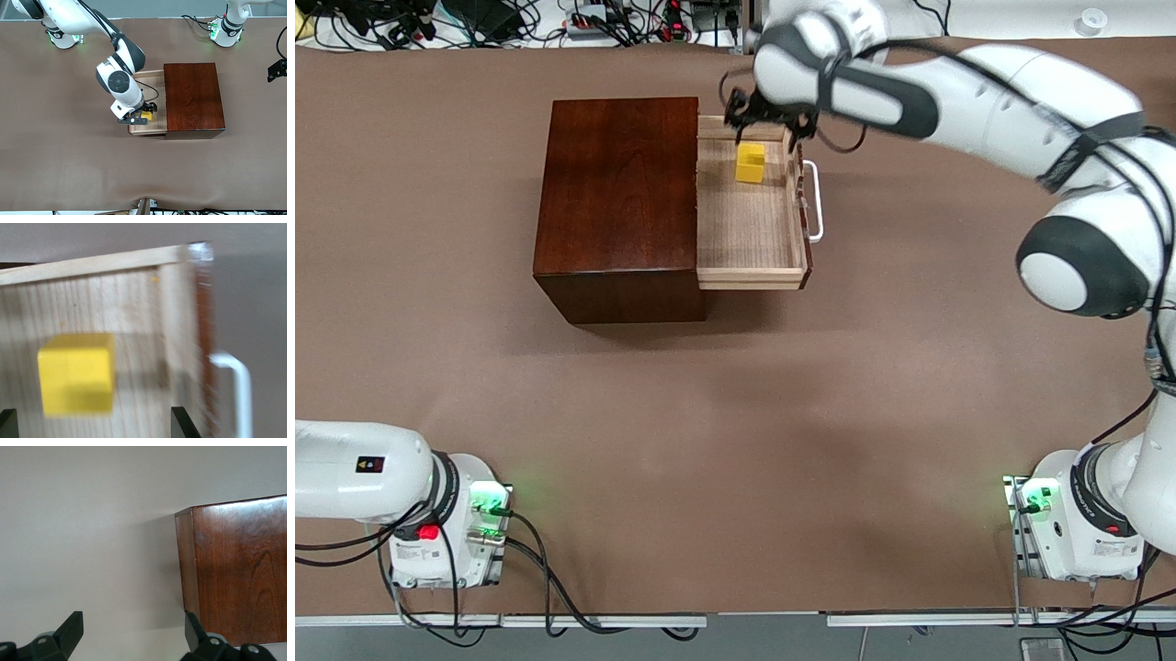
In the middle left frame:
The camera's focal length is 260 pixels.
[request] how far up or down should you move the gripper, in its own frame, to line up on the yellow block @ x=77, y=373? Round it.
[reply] Around 2 centimeters up, I think.
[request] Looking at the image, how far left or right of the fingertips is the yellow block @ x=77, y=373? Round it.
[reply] My estimate is 1 centimeter left.
